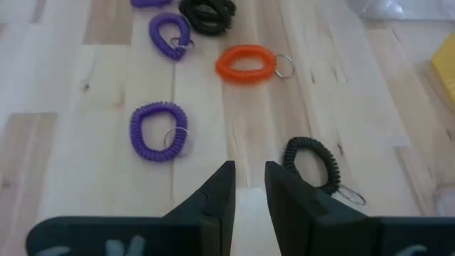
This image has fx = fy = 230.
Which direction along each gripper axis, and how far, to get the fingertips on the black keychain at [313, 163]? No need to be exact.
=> right: 61 millimetres, down: 41 millimetres and forward: 78 millimetres
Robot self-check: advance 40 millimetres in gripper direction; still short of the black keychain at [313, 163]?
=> yes
